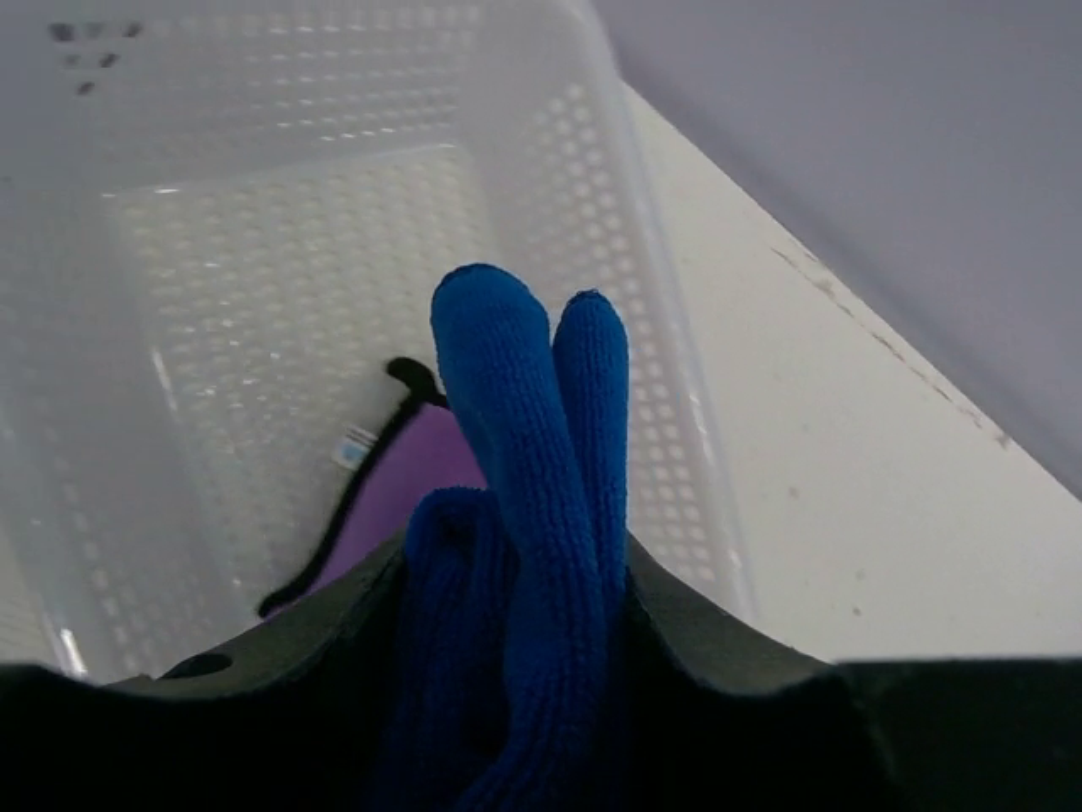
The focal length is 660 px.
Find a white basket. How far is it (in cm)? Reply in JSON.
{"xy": [245, 185], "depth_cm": 32.5}
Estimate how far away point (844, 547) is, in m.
0.48
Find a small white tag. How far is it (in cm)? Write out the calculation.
Location: (359, 440)
Edge pixels: (341, 466), (363, 430)
Apparent size = sqrt((363 - 341)**2 + (466 - 430)**2) = 42 px
True size ~ 2.1 cm
Depth = focal length * true size / apparent size = 660 * 2.1 / 42 = 33.0 cm
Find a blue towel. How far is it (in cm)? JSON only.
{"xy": [491, 677], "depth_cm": 9.7}
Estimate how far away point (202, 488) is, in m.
0.31
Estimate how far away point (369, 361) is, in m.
0.34
